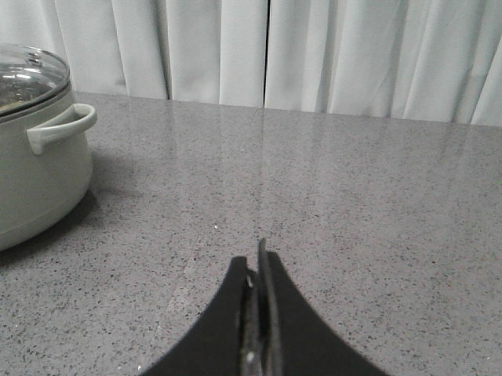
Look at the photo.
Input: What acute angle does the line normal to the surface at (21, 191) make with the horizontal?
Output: roughly 0 deg
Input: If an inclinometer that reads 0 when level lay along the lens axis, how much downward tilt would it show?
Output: roughly 31 deg
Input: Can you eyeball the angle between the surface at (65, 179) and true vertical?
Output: roughly 2 deg
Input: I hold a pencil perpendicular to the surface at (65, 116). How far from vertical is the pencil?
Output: roughly 68 deg
